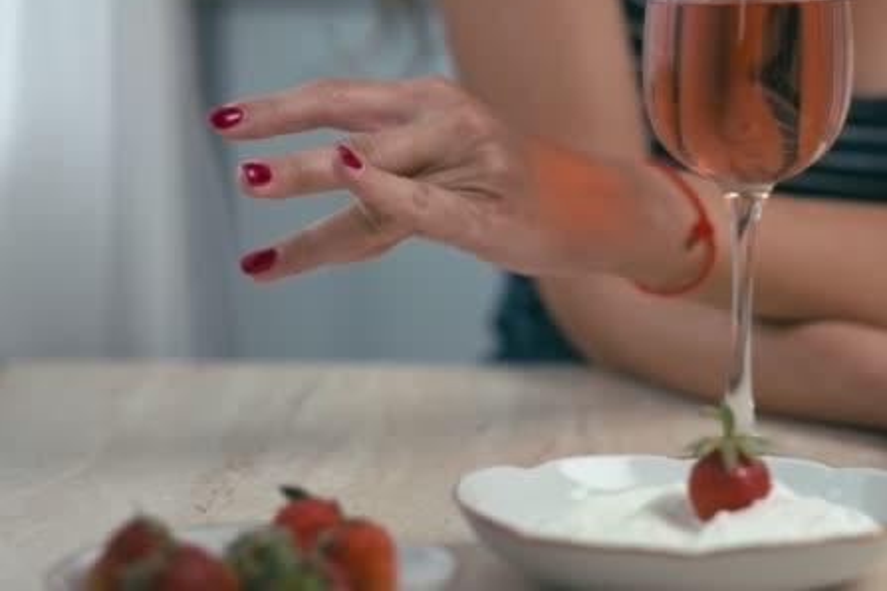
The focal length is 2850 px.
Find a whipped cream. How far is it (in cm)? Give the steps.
Position in the image: (689, 530)
Opposite edges: (546, 522), (880, 526)
Size in the image = √((880 − 546)² + (526 − 522)²) = 334 px
Physical size ≈ 10.7 cm
Depth = focal length × physical size ÷ size in the image = 2850 × 10.7 ÷ 334 = 91.3 cm
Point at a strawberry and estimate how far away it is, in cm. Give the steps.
Position in the image: (727, 471)
Opposite edges: (709, 518), (731, 409)
Size in the image = √((731 − 709)² + (518 − 409)²) = 111 px
Physical size ≈ 3.6 cm
Depth = focal length × physical size ÷ size in the image = 2850 × 3.6 ÷ 111 = 92.4 cm
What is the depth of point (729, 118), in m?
1.04
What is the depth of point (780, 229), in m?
1.30
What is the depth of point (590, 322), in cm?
137.3
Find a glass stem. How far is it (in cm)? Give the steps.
Position in the image: (743, 304)
Opposite edges: (741, 431), (745, 191)
Size in the image = √((745 − 741)² + (431 − 191)²) = 240 px
Physical size ≈ 8.9 cm
Depth = focal length × physical size ÷ size in the image = 2850 × 8.9 ÷ 240 = 105.7 cm
